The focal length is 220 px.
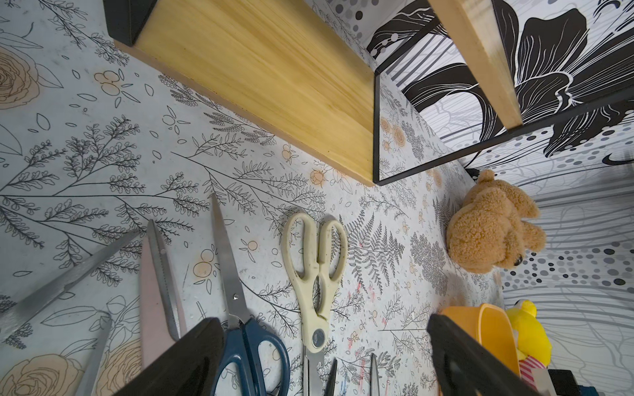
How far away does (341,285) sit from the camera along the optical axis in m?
0.25

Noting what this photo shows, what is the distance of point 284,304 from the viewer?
0.21 m

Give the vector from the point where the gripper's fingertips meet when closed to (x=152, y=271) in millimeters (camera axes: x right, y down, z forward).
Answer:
(-109, -7, 49)

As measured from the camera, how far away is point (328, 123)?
27.9 cm

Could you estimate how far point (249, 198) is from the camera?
0.673ft

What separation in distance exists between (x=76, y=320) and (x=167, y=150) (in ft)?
0.36

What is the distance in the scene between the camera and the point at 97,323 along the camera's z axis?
0.13 m

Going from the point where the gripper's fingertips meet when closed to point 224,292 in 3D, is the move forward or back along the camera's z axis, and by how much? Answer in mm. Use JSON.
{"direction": "forward", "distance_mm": 80}

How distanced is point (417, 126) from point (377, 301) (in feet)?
1.16

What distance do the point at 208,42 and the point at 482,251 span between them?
0.47 m

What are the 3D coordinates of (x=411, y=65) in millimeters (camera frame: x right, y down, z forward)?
(177, -244, 433)

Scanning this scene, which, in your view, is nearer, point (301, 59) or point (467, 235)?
point (301, 59)

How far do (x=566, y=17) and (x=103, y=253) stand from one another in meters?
0.62

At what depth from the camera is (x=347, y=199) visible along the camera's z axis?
0.29 m

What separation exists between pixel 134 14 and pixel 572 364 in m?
0.94

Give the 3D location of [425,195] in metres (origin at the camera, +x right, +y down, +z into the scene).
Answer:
(0.202, -0.007, 0.430)

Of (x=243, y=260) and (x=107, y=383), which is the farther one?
(x=243, y=260)

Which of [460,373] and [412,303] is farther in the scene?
[412,303]

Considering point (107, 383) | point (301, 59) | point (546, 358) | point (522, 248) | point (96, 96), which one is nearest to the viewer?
point (107, 383)

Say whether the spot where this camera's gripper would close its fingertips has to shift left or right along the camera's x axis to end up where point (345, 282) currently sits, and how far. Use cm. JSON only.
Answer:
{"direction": "right", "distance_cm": 2.8}

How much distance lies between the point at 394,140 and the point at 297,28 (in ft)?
0.73

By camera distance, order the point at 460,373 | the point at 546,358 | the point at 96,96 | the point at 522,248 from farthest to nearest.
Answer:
1. the point at 546,358
2. the point at 522,248
3. the point at 96,96
4. the point at 460,373

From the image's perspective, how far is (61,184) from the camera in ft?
0.43

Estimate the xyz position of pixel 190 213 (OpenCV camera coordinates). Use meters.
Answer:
(-0.101, 0.010, 0.173)

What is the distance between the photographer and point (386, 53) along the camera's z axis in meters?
0.42

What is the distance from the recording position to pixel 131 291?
0.14 meters

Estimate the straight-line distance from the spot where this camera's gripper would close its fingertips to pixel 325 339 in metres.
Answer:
0.14
